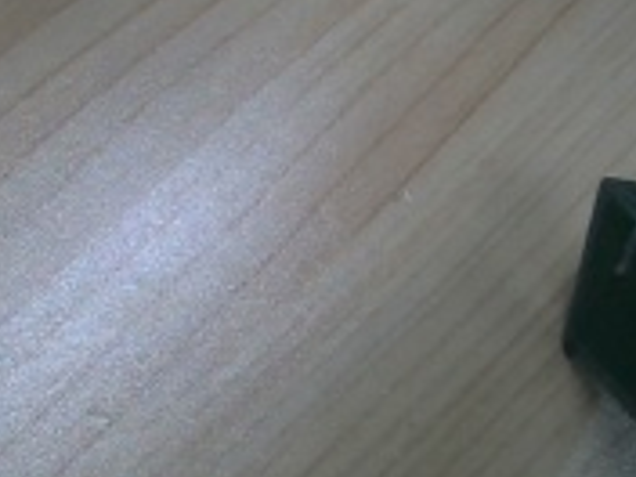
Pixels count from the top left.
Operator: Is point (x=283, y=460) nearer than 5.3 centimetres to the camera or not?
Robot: No.
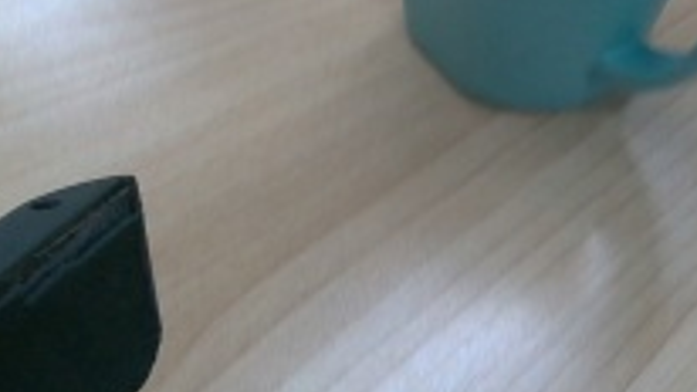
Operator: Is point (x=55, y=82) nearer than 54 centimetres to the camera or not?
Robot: Yes.
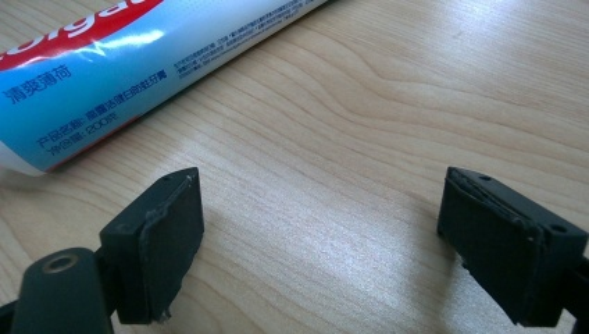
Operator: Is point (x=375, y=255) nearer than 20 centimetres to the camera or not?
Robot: Yes.
